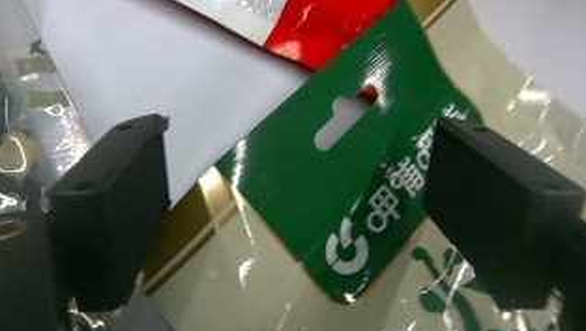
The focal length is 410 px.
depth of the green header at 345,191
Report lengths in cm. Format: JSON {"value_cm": 10.4}
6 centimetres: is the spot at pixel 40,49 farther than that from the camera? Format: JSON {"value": true}
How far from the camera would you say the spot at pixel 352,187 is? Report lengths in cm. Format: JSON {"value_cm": 10.5}
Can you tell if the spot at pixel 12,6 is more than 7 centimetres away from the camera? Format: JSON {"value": true}
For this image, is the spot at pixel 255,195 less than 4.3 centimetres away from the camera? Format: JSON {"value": false}
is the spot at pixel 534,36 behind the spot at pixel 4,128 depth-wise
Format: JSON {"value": true}
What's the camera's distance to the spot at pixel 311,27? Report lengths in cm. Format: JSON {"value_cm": 14.0}
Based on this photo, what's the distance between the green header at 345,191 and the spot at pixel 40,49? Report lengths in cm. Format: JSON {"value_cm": 9.5}
